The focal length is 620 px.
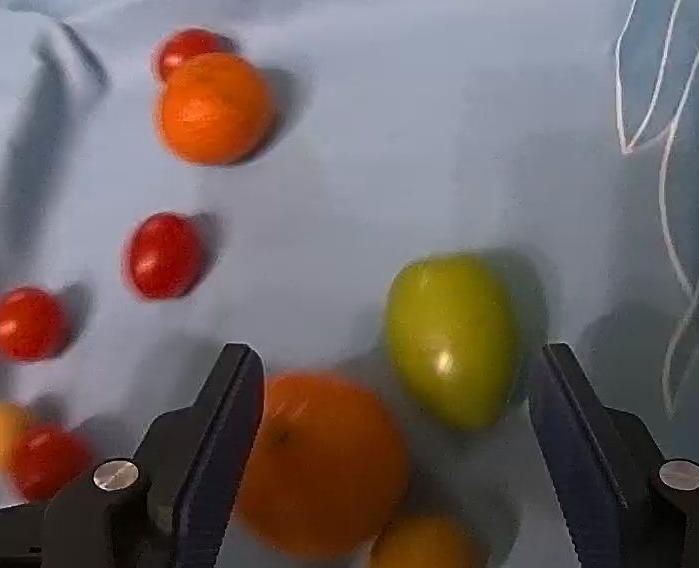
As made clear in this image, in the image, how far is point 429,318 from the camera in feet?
0.464

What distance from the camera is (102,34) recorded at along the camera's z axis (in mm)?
256

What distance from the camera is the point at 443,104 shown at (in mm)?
196

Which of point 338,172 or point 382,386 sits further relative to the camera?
point 338,172

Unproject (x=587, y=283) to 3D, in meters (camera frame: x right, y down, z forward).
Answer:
(0.064, 0.001, 0.157)

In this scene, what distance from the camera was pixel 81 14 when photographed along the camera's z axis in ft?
0.843

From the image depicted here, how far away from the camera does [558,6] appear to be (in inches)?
7.40

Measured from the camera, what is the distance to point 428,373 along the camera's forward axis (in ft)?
0.462

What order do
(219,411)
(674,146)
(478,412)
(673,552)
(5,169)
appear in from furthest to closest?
(5,169) > (674,146) > (478,412) > (219,411) > (673,552)

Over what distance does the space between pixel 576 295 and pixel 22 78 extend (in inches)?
9.98

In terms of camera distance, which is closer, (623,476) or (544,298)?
(623,476)

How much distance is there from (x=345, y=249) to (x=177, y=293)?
5.8 cm

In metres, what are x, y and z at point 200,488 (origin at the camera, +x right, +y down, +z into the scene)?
(-0.022, 0.030, 0.084)

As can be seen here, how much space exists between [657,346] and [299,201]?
120 millimetres

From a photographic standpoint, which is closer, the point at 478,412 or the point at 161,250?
the point at 478,412

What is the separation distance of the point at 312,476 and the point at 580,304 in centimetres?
8.2

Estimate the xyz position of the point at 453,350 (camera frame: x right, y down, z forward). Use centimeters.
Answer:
(2.3, 1.5, 13.8)

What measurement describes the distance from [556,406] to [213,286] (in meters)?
0.130

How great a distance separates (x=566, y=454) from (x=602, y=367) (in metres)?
0.060

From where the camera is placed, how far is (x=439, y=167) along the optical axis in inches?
7.37

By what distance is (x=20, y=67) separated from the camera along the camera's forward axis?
10.06 inches

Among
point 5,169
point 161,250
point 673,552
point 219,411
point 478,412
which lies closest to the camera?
point 673,552

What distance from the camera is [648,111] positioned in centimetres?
16.7
